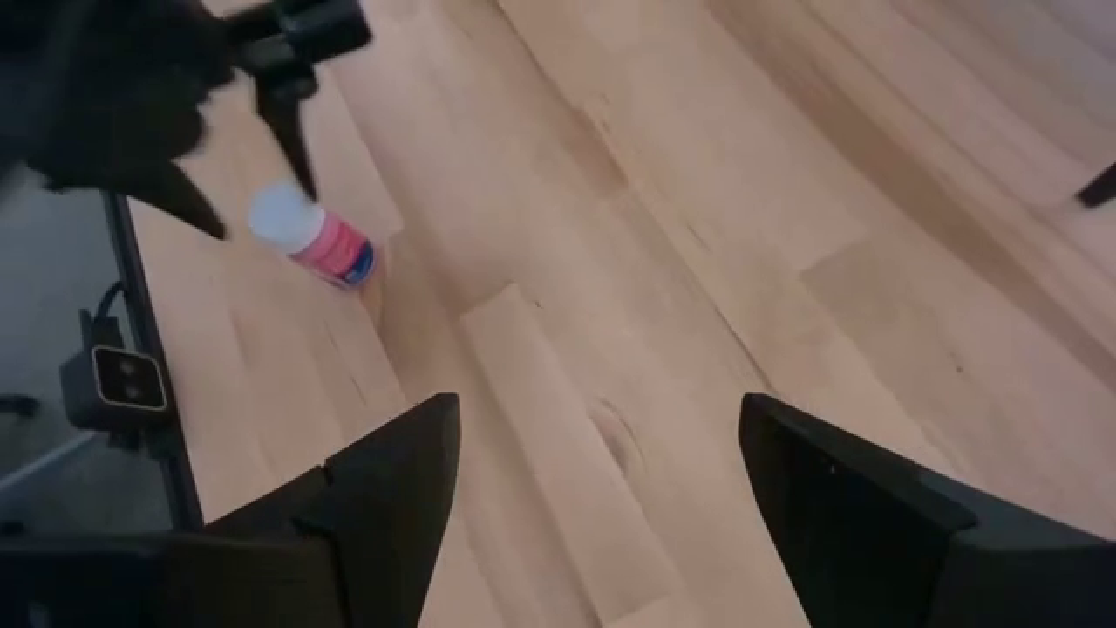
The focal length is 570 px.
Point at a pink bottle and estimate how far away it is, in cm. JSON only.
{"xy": [304, 229], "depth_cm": 31.3}
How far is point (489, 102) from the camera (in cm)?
40.5
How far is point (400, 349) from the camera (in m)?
0.358
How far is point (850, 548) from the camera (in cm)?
7.5
